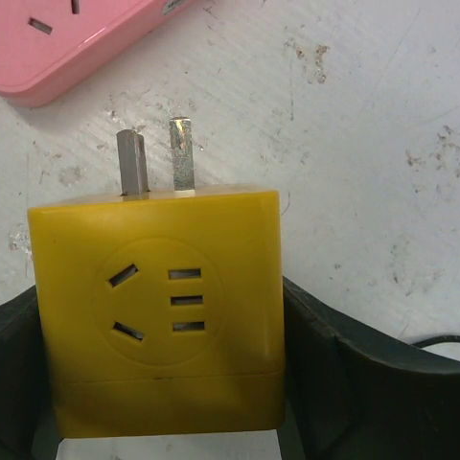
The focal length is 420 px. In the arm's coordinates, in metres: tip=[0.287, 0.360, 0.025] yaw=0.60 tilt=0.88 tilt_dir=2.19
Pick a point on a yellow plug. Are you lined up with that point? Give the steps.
Yellow plug: pixel (158, 307)
Where the gripper would land, going straight down: (169, 280)
Error right in the image ≈ 0.000 m
Error up in the image ≈ 0.000 m
Image right, in the arm's axes = (cos(yaw), sin(yaw)) = (cos(0.60), sin(0.60)) = (0.825, 0.565)
Image up, in the arm's axes = (-sin(yaw), cos(yaw)) = (-0.565, 0.825)
Move = error right × image right + error up × image up = 0.000 × (0.825, 0.565) + 0.000 × (-0.565, 0.825) = (0.000, 0.000) m
Target = tip + move = (0.287, 0.360) + (0.000, 0.000) = (0.287, 0.360) m
Length of the move = √(0.000² + 0.000²) = 0.000 m
Lined up (within 0.02 m)? 0.000 < 0.02, so yes
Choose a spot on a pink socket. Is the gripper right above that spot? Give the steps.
Pink socket: pixel (54, 43)
Where the gripper would land, going straight down: (169, 280)
Error right in the image ≈ -0.037 m
Error up in the image ≈ 0.079 m
Image right, in the arm's axes = (cos(yaw), sin(yaw)) = (cos(0.60), sin(0.60)) = (0.825, 0.565)
Image up, in the arm's axes = (-sin(yaw), cos(yaw)) = (-0.565, 0.825)
Move = error right × image right + error up × image up = -0.037 × (0.825, 0.565) + 0.079 × (-0.565, 0.825) = (-0.075, 0.044) m
Target = tip + move = (0.287, 0.360) + (-0.075, 0.044) = (0.212, 0.404) m
Length of the move = √((-0.075)² + 0.044²) = 0.087 m
Lined up (within 0.02 m)? 0.087 ≥ 0.02, so no
